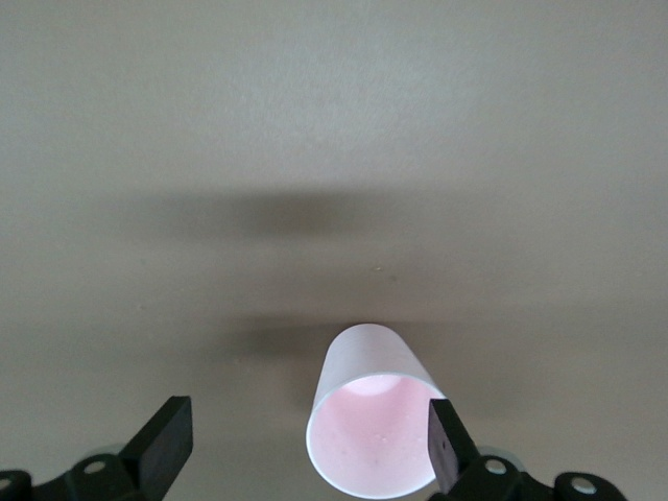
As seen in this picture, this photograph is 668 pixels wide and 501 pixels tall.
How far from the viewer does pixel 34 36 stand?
8.67 inches

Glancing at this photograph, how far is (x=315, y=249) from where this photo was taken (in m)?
0.257

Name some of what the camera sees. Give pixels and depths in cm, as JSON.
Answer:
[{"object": "cup", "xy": [372, 424], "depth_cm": 25.7}]

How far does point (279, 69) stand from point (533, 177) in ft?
0.550

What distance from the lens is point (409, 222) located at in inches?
10.04

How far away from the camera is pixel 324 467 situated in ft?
0.692

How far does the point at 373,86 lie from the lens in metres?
0.234

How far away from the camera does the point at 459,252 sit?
0.261 metres

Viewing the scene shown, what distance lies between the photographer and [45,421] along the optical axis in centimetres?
27.8

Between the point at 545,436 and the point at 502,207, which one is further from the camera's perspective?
the point at 545,436

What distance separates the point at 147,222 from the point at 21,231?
0.077 m

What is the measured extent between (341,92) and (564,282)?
0.190 m

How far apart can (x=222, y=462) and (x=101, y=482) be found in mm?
219

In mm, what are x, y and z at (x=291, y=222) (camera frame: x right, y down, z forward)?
(-28, -20, 252)

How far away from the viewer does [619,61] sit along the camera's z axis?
236mm

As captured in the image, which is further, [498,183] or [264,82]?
[498,183]

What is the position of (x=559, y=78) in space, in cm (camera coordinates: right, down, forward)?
(13.2, -10.4, 23.8)

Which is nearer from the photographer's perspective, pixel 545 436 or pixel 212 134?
pixel 212 134
